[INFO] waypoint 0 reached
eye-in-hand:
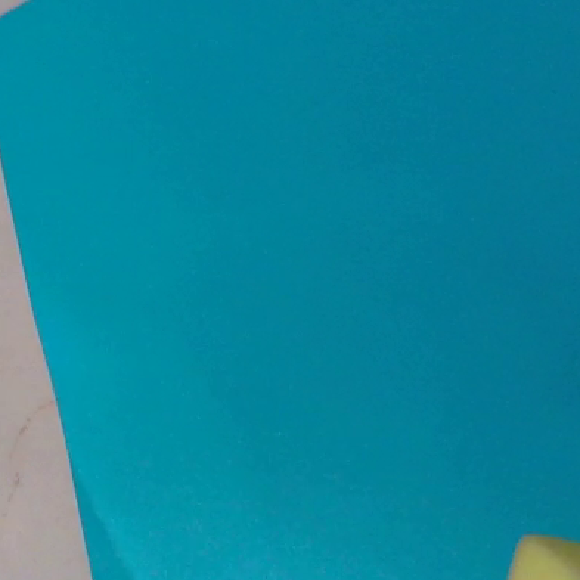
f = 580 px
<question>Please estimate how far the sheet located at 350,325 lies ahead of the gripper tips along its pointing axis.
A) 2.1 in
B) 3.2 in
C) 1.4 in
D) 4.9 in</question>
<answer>A</answer>
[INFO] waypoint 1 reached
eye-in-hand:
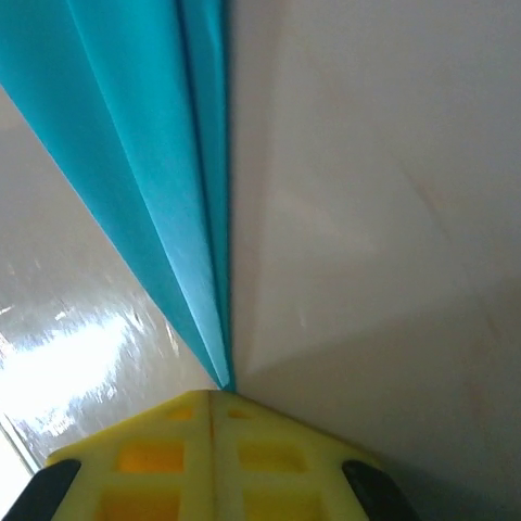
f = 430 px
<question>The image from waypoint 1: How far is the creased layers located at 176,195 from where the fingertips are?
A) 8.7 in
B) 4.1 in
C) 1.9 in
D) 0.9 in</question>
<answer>C</answer>
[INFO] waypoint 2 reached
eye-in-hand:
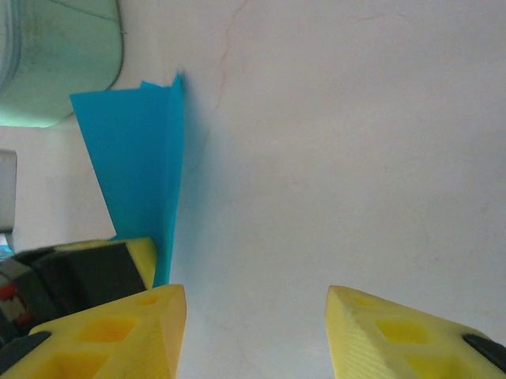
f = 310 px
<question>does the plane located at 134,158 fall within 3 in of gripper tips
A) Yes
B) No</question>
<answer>B</answer>
